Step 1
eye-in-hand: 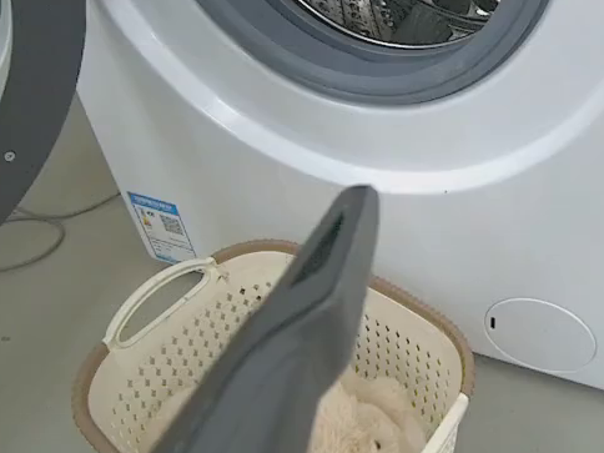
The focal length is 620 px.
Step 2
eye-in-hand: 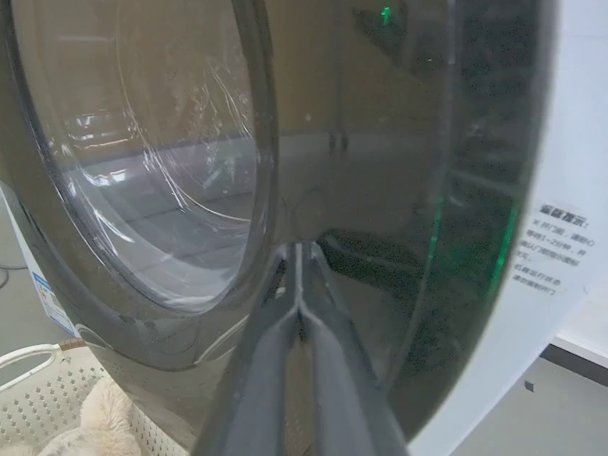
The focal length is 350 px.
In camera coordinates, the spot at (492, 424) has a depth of 62 cm.
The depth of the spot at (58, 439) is 39 cm.
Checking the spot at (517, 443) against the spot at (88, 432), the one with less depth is the spot at (88, 432).
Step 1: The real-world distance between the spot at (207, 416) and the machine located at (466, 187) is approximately 46 cm.
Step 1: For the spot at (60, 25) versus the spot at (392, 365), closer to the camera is the spot at (60, 25).
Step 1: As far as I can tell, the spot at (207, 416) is 8 cm from the camera.
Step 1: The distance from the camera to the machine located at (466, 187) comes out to 51 cm.
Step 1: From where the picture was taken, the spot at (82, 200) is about 104 cm away.
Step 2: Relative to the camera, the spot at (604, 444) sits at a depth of 62 cm.
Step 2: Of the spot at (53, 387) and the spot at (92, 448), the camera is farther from the spot at (53, 387).
